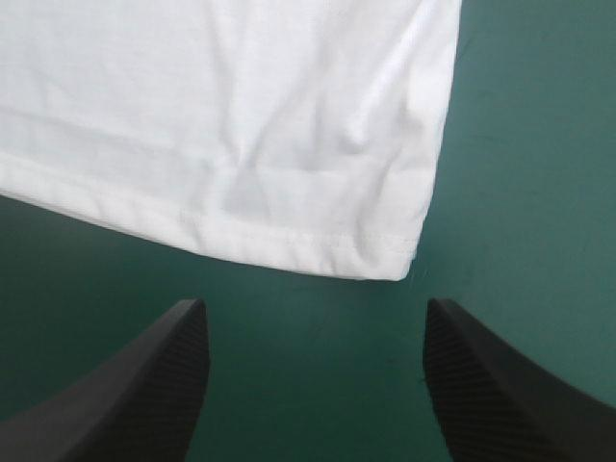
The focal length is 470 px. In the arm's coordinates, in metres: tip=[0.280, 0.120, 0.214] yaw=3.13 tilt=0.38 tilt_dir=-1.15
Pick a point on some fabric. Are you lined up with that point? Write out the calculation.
Fabric: pixel (257, 132)
Going straight down, the gripper lands at: (350, 266)
Error right in the picture ≈ -0.051 m
Error up in the picture ≈ 0.069 m
Picture right, in the arm's axes = (cos(yaw), sin(yaw)) = (cos(3.13), sin(3.13)) = (-1.000, 0.012)
Picture up, in the arm's axes = (-sin(yaw), cos(yaw)) = (-0.012, -1.000)
Move = error right × picture right + error up × picture up = -0.051 × (-1.000, 0.012) + 0.069 × (-0.012, -1.000) = (0.050, -0.070) m
Target = tip + move = (0.280, 0.120) + (0.050, -0.070) = (0.330, 0.050) m
Distance to move = √(0.050² + (-0.070)²) = 0.086 m
Lined up (within 0.02 m)? 0.086 ≥ 0.02, so no
